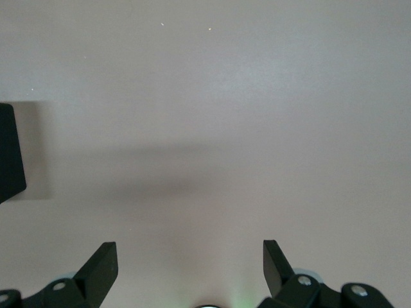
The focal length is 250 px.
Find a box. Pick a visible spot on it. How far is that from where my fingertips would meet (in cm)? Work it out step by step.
Where the fingertips would meet: at (191, 245), depth ≈ 16.4 cm
Box: at (9, 154), depth ≈ 58.4 cm
Forward = object depth - fingertip depth = 58.4 - 16.4 = 42.0 cm
Right of the fingertips ≈ -45.7 cm
Down from the fingertips ≈ -6.0 cm
Total distance = √(forward² + right² + down²) = √(42.0² + (-45.7)² + (-6.0)²) = 62.4 cm
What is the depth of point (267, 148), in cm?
60.9
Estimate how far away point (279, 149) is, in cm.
60.8
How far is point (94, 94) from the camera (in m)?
0.598
